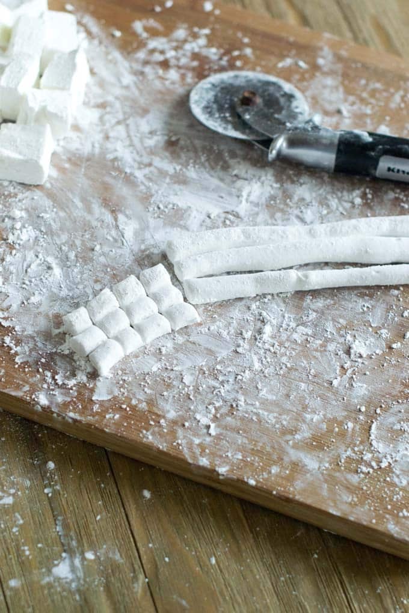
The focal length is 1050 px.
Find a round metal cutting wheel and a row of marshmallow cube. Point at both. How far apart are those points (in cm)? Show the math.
Round metal cutting wheel: at (230, 91), depth: about 58.7 cm
Row of marshmallow cube: at (127, 318), depth: about 48.8 cm
Gap across the image: about 13.5 cm
Depth gap = 58.7 - 48.8 = 9.9 cm
Distance = sqrt(gap across the image^2 + depth gap^2) = sqrt(13.5^2 + 9.9^2) = 16.7 cm
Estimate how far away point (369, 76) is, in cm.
61.2
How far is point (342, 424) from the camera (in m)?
0.470
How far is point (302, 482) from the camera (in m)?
0.454
